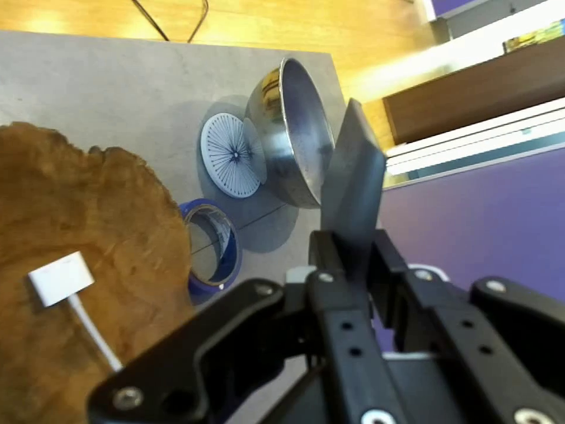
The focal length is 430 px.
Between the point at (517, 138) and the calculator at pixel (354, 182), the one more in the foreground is the calculator at pixel (354, 182).
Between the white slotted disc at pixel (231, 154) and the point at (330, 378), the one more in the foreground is the point at (330, 378).
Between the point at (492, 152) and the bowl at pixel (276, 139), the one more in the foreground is the bowl at pixel (276, 139).
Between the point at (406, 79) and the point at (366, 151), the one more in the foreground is the point at (366, 151).
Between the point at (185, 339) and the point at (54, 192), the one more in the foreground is the point at (185, 339).
